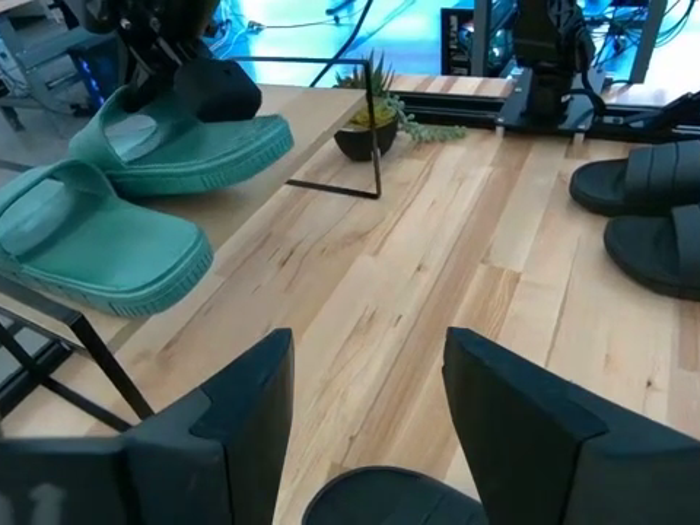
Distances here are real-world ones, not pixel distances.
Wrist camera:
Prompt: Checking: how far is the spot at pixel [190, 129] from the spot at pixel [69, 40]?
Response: around 3395 mm

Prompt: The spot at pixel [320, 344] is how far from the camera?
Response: around 467 mm

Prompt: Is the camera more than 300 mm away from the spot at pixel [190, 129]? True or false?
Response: true

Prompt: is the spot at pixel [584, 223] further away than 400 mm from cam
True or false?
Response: true

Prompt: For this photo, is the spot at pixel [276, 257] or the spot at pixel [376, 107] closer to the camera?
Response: the spot at pixel [276, 257]

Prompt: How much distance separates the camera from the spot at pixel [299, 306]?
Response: around 509 mm

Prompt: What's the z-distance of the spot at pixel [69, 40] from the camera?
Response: around 3020 mm

